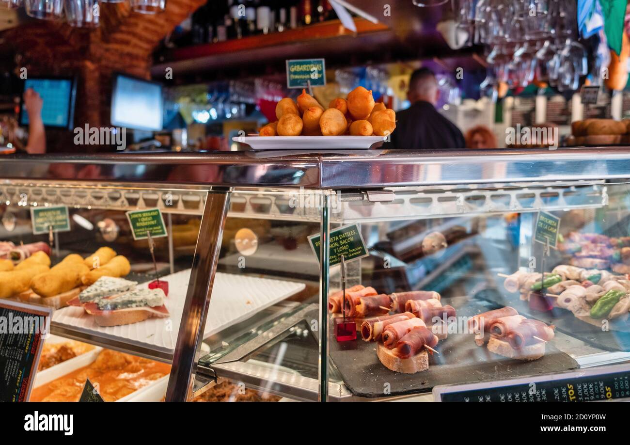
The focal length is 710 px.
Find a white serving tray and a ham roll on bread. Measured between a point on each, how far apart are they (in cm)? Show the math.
White serving tray: pixel (165, 329), depth ≈ 93.6 cm
Ham roll on bread: pixel (519, 338), depth ≈ 86.8 cm
Offset across the image ≈ 44.5 cm
Depth offset = 93.6 - 86.8 = 6.8 cm
Total distance = sqrt(offset across the image^2 + depth offset^2) = sqrt(44.5^2 + 6.8^2) = 45.0 cm
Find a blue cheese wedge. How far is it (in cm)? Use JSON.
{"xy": [133, 299], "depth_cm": 98.3}
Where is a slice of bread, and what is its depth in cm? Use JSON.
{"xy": [52, 299], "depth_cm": 103.3}
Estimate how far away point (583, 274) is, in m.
1.028
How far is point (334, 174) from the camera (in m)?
0.717
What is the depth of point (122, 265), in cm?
111.8
